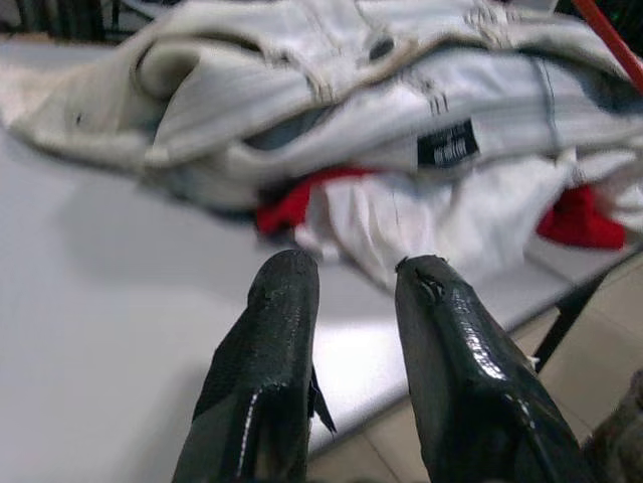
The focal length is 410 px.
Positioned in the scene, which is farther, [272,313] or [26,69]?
[26,69]

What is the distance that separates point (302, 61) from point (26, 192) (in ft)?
0.573

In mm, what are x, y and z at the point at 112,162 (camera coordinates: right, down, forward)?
(-142, -55, 273)

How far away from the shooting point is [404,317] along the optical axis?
0.093 metres

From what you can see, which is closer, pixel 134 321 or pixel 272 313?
pixel 272 313

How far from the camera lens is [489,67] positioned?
0.776 feet

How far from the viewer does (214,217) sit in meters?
0.248

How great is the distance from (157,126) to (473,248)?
0.710 feet

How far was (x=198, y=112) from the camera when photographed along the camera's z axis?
0.222 m

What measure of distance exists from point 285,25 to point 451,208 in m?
0.148

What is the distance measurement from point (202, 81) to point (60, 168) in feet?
0.387

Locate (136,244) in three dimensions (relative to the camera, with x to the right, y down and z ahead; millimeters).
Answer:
(-99, 0, 215)

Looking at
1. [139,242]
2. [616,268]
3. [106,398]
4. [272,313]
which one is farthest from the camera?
[616,268]

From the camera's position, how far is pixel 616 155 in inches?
11.38

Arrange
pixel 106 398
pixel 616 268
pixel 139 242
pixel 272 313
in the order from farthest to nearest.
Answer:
1. pixel 616 268
2. pixel 139 242
3. pixel 106 398
4. pixel 272 313

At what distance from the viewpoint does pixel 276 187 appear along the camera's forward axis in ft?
0.786

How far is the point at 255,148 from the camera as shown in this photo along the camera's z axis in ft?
0.739

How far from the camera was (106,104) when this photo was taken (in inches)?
10.58

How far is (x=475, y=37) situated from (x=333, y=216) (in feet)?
0.467

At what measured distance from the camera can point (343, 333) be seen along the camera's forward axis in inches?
7.56

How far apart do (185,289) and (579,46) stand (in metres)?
0.287

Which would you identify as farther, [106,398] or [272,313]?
[106,398]

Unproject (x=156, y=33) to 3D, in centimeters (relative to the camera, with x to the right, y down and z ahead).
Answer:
(-9.4, -11.9, 22.7)
